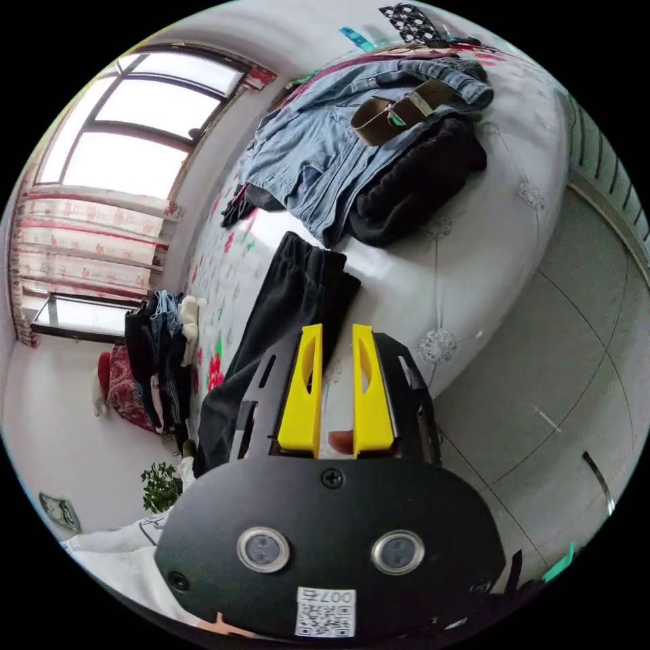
Prompt: Is the flowered bed seen at (x=474, y=224) less than 30 centimetres away from where the picture was taken? (yes/no)
Response: Yes.

Prompt: Is the spot at pixel (x=233, y=231) less than 100 centimetres away from where the picture was taken? (yes/no)
Response: Yes.

Prompt: Is the spot at pixel (x=492, y=327) less than 5.2 centimetres away from where the picture was taken? (yes/no)
Response: No.

Prompt: Is the spot at pixel (x=263, y=409) less than 2.9 centimetres away from where the picture was taken? (yes/no)
Response: No.

